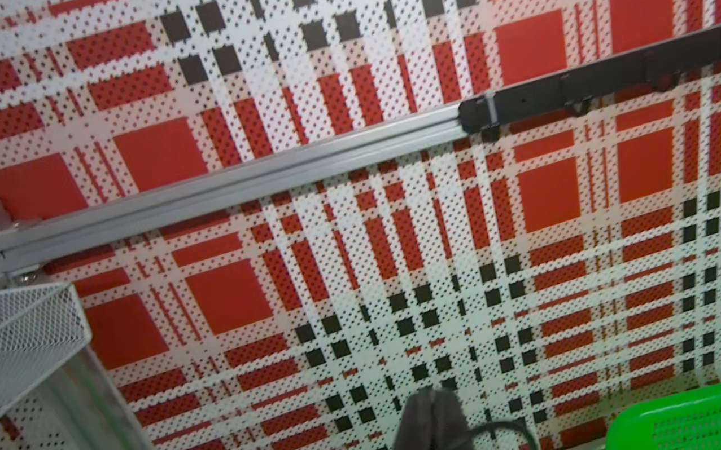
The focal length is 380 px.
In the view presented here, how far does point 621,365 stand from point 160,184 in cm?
59.6

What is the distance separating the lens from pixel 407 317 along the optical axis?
456mm

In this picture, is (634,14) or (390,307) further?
(390,307)

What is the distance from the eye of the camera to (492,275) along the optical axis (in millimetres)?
436

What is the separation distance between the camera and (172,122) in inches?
14.96

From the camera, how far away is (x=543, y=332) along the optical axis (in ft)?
1.526

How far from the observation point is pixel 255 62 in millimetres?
358

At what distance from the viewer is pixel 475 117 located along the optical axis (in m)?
0.327

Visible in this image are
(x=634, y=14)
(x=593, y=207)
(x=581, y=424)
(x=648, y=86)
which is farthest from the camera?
(x=581, y=424)

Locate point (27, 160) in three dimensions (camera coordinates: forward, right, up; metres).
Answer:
(0.398, -0.290, 0.056)

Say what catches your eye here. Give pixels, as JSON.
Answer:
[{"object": "thin black cable", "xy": [499, 424]}]

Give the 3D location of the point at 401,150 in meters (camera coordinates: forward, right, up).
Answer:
(0.344, 0.040, 0.064)

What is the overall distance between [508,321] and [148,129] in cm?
43.0

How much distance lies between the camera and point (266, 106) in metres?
0.371

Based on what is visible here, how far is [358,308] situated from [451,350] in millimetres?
132

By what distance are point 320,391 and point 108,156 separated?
0.323 meters

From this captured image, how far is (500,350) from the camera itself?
18.71 inches

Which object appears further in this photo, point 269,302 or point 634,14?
point 269,302
